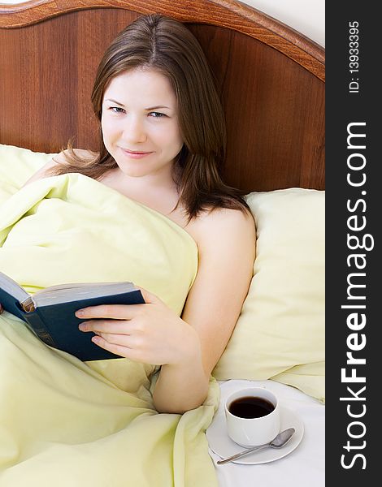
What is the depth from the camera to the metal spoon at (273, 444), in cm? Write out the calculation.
Opposite edges: (218, 464), (294, 429)
Physical size across the view: about 14.4 cm
Apparent size = sqrt((294 - 218)^2 + (464 - 429)^2) = 84 px
Focal length: about 680 px
Distance from the camera = focal length * physical size / apparent size = 680 * 14.4 / 84 = 116.6 cm
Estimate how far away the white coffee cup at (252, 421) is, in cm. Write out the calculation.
Opposite edges: (253, 387), (253, 447)
Physical size across the view: about 10.2 cm
Apparent size = 447 - 387 = 60 px
Distance from the camera = focal length * physical size / apparent size = 680 * 10.2 / 60 = 115.6 cm
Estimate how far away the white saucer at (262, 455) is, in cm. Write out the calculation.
Opposite edges: (207, 439), (304, 432)
Physical size across the view: about 17.1 cm
Apparent size = sqrt((304 - 207)^2 + (439 - 432)^2) = 97 px
Distance from the camera = focal length * physical size / apparent size = 680 * 17.1 / 97 = 119.9 cm
